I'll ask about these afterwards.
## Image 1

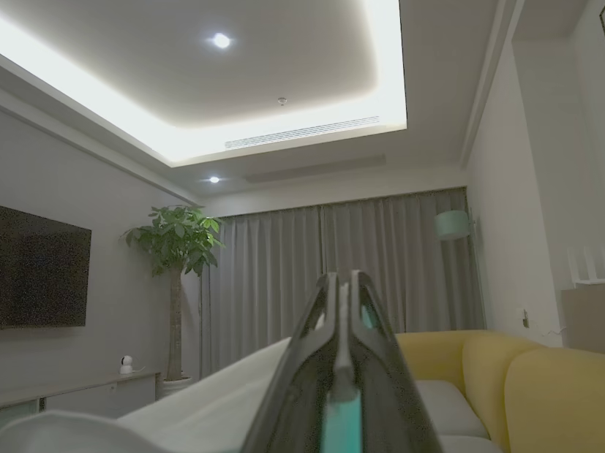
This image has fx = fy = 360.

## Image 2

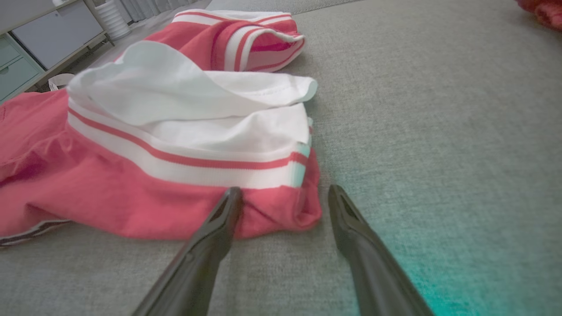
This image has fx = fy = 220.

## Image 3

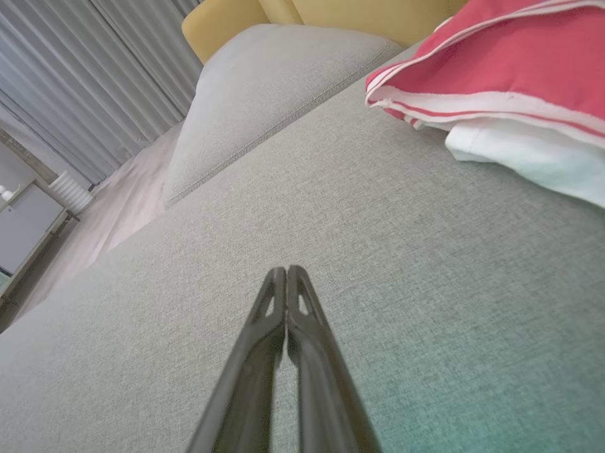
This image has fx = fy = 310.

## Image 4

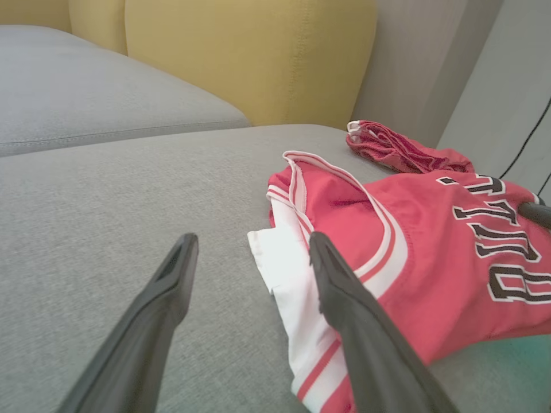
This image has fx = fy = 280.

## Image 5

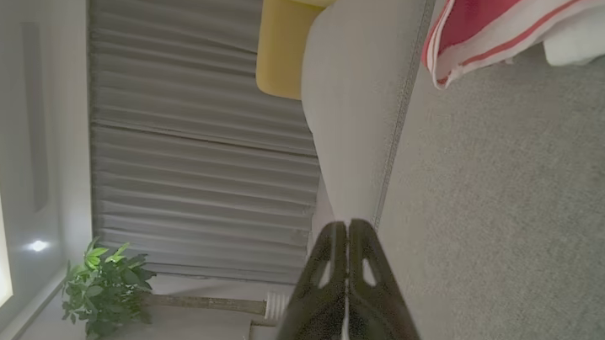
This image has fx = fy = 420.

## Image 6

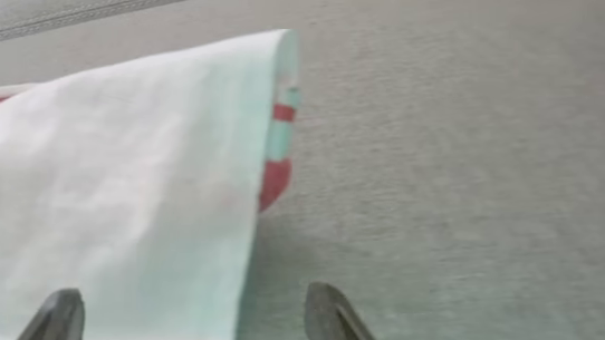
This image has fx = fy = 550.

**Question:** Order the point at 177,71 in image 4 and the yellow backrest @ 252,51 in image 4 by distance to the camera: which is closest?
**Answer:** The yellow backrest @ 252,51 in image 4

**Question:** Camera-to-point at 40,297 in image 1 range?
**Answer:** 2.38 metres

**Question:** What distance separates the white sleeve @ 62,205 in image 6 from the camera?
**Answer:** 0.13 metres

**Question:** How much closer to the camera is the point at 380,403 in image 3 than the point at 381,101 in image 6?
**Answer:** 0.09 metres

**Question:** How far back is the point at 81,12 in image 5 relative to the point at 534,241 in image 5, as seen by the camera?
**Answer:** 3.18 metres

